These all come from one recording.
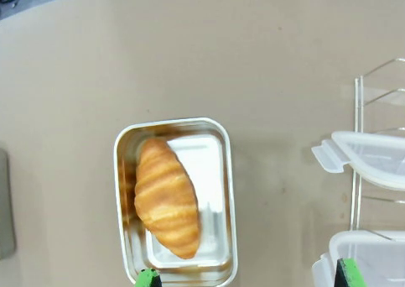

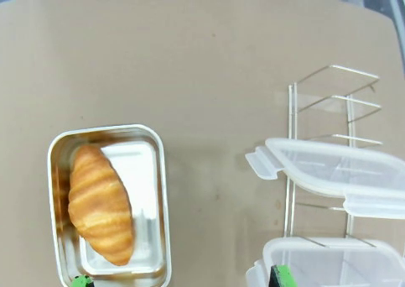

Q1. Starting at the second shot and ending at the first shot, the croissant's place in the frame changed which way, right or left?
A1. right

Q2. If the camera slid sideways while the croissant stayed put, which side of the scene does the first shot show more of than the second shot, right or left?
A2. left

